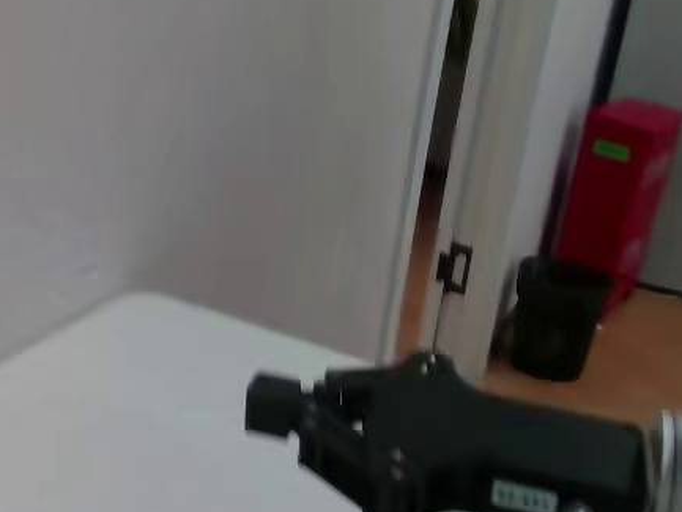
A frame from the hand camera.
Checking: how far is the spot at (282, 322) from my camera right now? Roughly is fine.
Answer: Roughly 104 cm
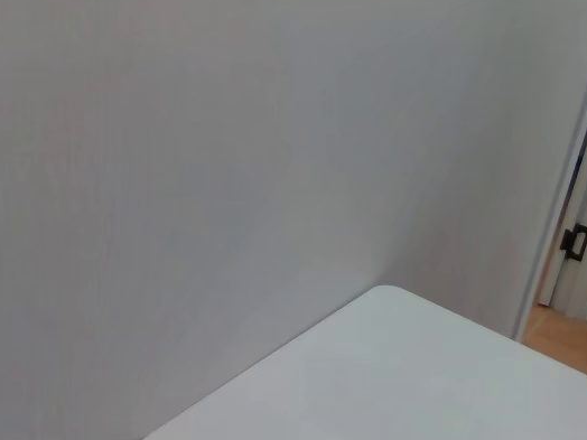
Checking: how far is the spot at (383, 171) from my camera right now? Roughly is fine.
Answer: Roughly 72 cm
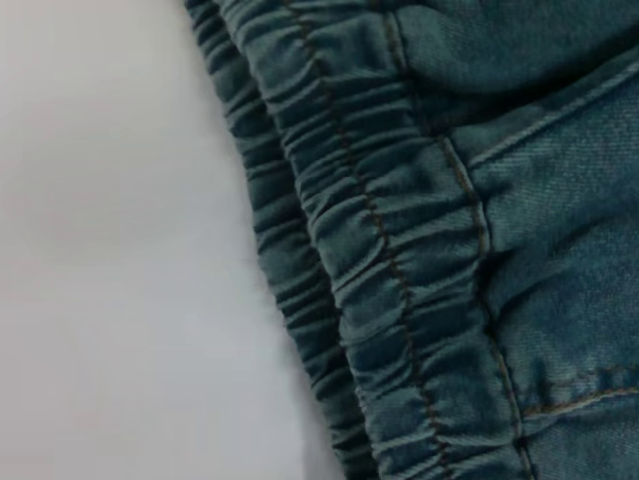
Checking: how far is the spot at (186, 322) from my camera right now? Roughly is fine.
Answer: Roughly 16 cm
